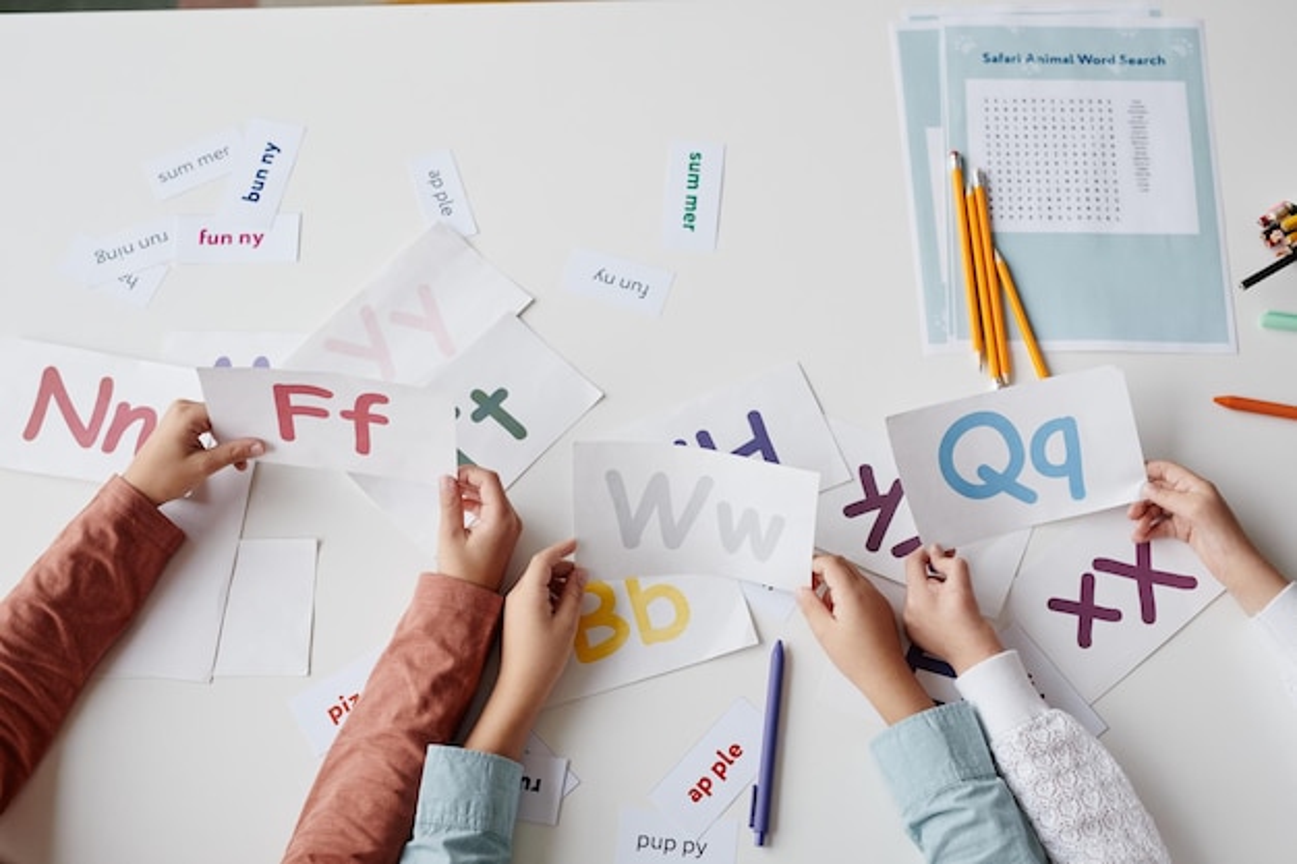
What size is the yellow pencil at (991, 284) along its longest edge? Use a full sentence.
Along its longest axis, the yellow pencil at (991, 284) measures 16 cm.

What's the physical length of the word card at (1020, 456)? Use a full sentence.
Based on the photo, the length of the word card at (1020, 456) is estimated at 17 cm.

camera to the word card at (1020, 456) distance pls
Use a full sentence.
The camera sees the word card at (1020, 456) at a depth of 112 cm.

